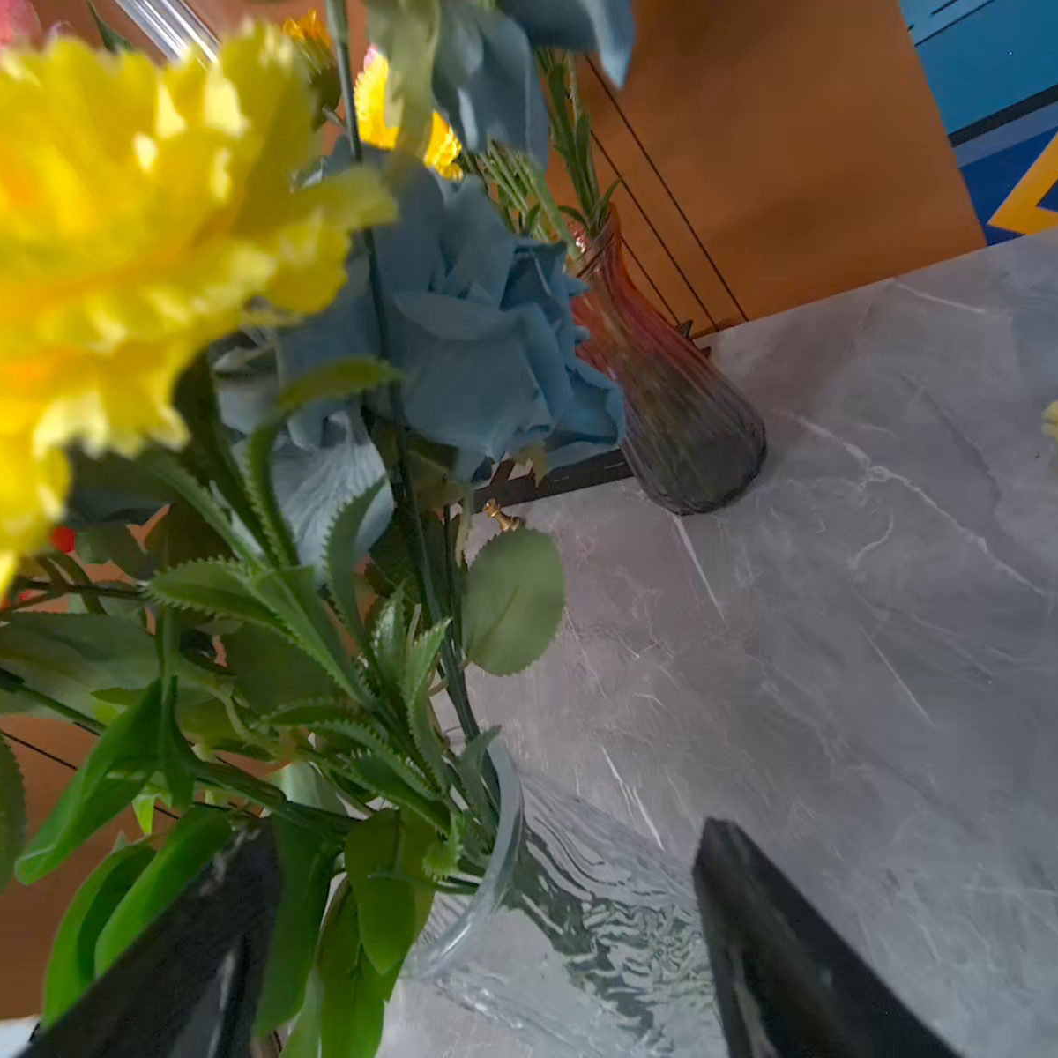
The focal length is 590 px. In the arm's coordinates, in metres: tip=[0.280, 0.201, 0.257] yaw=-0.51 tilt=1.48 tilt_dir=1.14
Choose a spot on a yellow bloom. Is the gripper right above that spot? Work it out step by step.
Yellow bloom: at (55, 218)
Going straight down, the gripper lands at: (490, 854)
Error right in the image ~ 0.023 m, after correcting for the viewing angle (in raw pixels, the point is left of the landing spot)
Error up in the image ~ 0.014 m
Image right, in the arm's axes = (cos(yaw), sin(yaw)) = (cos(-0.51), sin(-0.51)) = (0.873, -0.488)
Image up, in the arm's axes = (-sin(yaw), cos(yaw)) = (0.488, 0.873)
Move = error right * image right + error up * image up = 0.023 * (0.873, -0.488) + 0.014 * (0.488, 0.873) = (0.027, 0.001) m
Goal = tip + move = (0.280, 0.201) + (0.027, 0.001) = (0.307, 0.202) m
Length of the move = sqrt(0.027**2 + 0.001**2) = 0.027 m
Lined up (within 0.02 m)? 0.027 >= 0.02, so no
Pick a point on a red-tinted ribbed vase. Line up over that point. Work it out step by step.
Red-tinted ribbed vase: at (696, 428)
Going straight down, the gripper lands at: (490, 854)
Error right in the image ~ 0.050 m
Error up in the image ~ 0.360 m
Image right, in the arm's axes = (cos(yaw), sin(yaw)) = (cos(-0.51), sin(-0.51)) = (0.873, -0.488)
Image up, in the arm's axes = (-sin(yaw), cos(yaw)) = (0.488, 0.873)
Move = error right * image right + error up * image up = 0.050 * (0.873, -0.488) + 0.360 * (0.488, 0.873) = (0.219, 0.290) m
Goal = tip + move = (0.280, 0.201) + (0.219, 0.290) = (0.499, 0.491) m
Length of the move = sqrt(0.219**2 + 0.290**2) = 0.363 m
Lined up already (within 0.02 m)? 0.363 >= 0.02, so no
